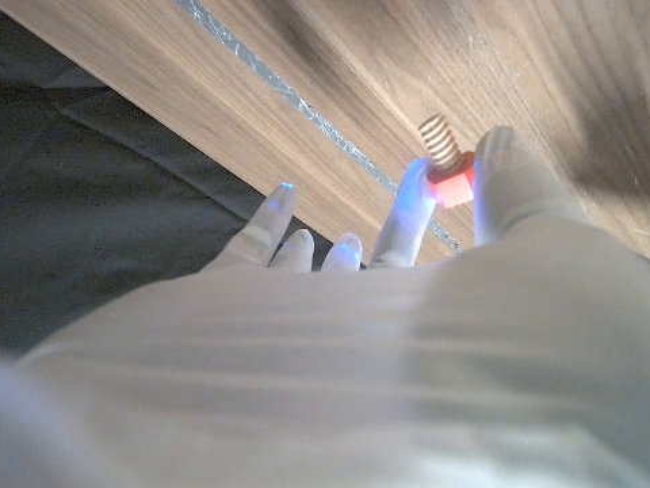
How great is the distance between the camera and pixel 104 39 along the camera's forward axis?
1.095 feet

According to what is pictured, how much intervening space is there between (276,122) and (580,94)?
25.7cm

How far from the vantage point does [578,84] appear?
0.547 ft

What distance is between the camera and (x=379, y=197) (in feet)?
1.206

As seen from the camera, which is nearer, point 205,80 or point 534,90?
point 534,90

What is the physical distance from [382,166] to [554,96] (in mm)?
155

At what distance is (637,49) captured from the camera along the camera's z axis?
143 millimetres

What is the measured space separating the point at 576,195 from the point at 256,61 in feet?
0.926

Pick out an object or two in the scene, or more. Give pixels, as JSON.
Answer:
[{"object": "screw", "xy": [443, 151]}]

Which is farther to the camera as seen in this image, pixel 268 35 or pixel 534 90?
pixel 268 35

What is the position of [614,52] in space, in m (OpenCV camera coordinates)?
(0.146, -0.089, 0.148)

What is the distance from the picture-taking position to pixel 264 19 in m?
0.223

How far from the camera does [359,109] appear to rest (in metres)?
0.258

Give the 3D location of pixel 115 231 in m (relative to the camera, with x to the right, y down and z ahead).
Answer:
(-0.289, -0.016, 0.433)

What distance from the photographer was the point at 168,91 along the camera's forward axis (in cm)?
36.8

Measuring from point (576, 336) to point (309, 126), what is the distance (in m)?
0.291

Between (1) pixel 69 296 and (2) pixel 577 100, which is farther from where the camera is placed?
(1) pixel 69 296

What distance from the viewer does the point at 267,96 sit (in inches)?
11.71
